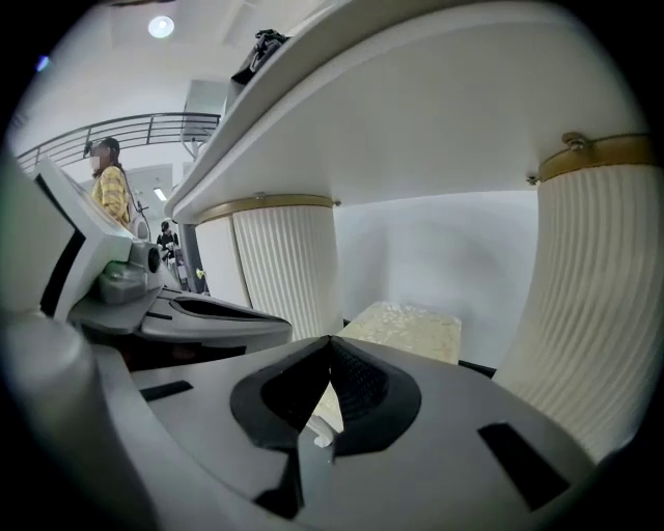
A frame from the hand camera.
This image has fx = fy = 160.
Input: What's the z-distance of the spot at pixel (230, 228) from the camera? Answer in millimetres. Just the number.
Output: 267
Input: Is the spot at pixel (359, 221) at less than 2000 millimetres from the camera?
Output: yes
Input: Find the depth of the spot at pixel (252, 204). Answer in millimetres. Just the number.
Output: 267
